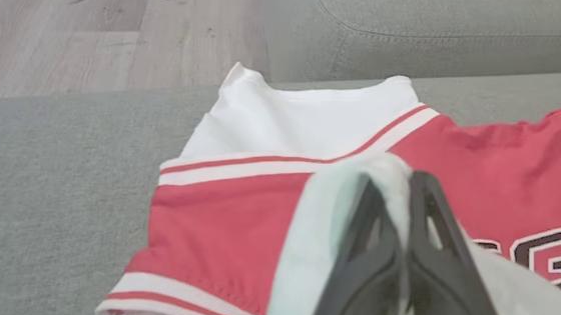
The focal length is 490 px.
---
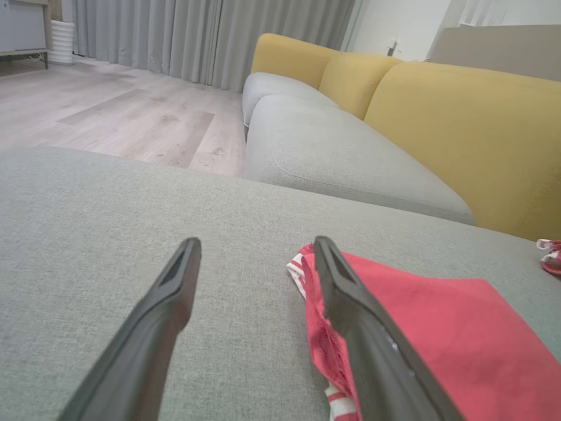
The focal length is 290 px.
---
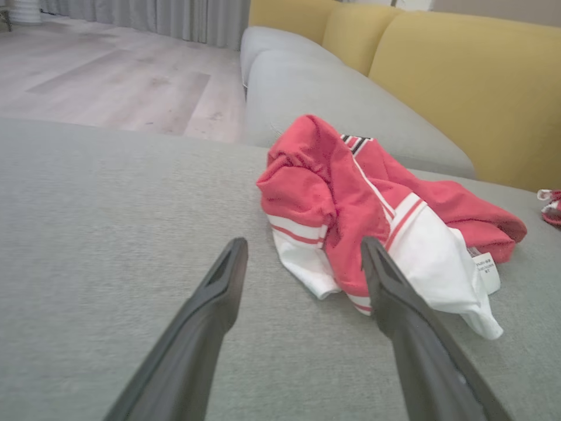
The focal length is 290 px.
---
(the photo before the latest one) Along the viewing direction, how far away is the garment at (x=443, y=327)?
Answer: 21 cm
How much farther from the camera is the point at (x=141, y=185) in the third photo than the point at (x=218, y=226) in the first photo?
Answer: 4 cm
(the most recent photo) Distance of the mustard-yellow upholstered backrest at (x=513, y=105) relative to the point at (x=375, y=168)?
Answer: 65 cm
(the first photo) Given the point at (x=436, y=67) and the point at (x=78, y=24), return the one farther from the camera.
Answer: the point at (x=78, y=24)
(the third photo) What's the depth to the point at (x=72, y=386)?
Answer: 14 cm
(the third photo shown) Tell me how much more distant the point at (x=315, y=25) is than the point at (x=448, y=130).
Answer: 159 cm
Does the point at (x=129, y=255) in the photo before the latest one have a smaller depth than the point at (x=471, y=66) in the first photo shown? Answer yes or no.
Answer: yes
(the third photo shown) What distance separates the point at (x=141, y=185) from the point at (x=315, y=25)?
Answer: 272 cm
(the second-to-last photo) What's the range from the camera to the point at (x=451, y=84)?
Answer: 104 cm
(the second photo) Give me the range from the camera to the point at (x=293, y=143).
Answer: 78 cm
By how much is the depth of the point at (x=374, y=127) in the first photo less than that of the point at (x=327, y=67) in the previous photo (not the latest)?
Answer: 231 cm
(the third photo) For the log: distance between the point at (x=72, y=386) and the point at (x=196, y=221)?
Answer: 13 cm
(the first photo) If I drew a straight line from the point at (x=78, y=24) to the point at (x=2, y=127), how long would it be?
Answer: 92 cm
